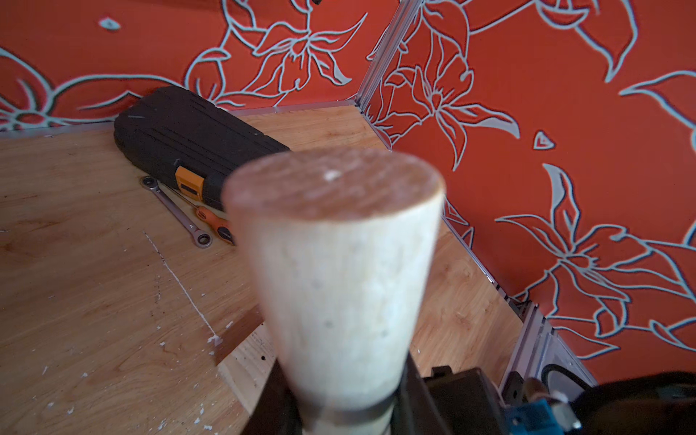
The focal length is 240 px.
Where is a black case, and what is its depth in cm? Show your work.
Pixel: (172, 132)
Edge pixels: (171, 187), (217, 108)
Size in the image = √((217 − 171)² + (187 − 108)²) = 91 px
Actual size ≈ 14.3 cm
Distance = focal length × actual size / size in the image = 240 × 14.3 / 91 = 37.7 cm
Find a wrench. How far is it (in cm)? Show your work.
Pixel: (201, 237)
Edge pixels: (142, 178), (209, 246)
Size in the image = √((209 − 142)² + (246 − 178)²) = 95 px
Actual size ≈ 14.3 cm
Distance = focal length × actual size / size in the image = 240 × 14.3 / 95 = 36.1 cm
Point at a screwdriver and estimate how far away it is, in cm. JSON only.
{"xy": [218, 224], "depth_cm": 37.2}
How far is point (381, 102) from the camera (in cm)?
77.7
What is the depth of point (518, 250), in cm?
62.3
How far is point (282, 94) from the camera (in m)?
0.60
